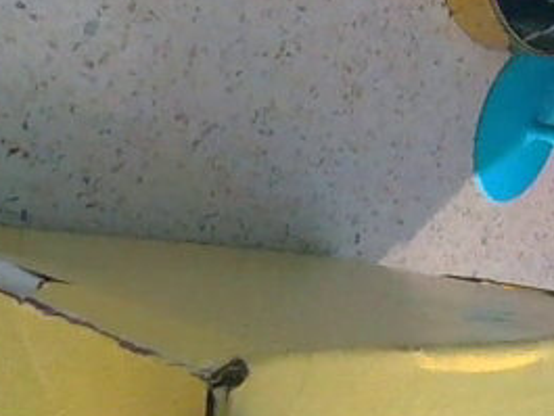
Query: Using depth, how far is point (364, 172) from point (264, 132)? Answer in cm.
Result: Around 6.2 centimeters.
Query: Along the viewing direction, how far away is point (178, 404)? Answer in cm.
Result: Maybe 10.3 centimeters.
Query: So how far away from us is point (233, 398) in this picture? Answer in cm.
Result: Maybe 10.4 centimeters.
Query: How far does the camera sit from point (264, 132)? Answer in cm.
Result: I'd say 27.7 centimeters.
